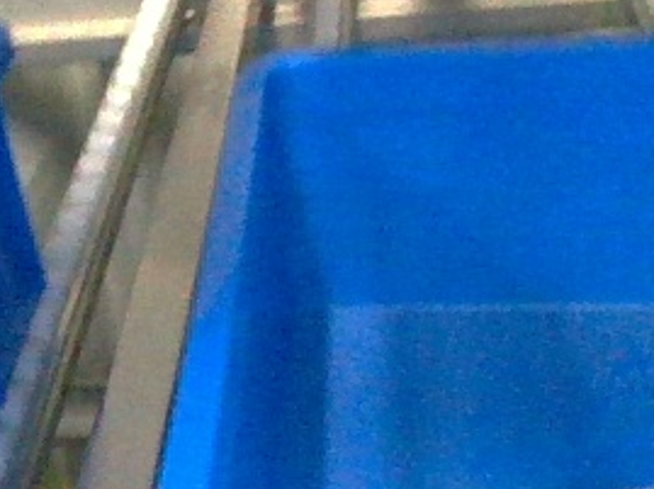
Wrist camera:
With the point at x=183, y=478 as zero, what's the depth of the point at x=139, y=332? My estimate is 30.2 centimeters.
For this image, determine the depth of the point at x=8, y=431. Maybe 54.0 centimeters.
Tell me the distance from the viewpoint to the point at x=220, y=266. Approximately 38.1 centimeters.
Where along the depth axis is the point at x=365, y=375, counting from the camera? That's 56.1 centimeters.
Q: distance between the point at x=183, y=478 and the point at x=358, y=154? 29.6 centimeters
